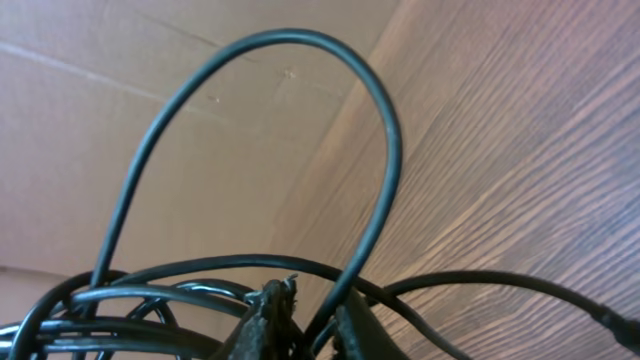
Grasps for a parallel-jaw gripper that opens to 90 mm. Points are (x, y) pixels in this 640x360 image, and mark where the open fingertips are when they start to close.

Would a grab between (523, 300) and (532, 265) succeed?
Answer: Yes

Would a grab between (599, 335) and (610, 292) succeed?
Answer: No

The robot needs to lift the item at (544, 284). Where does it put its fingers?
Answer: [[514, 257], [514, 303]]

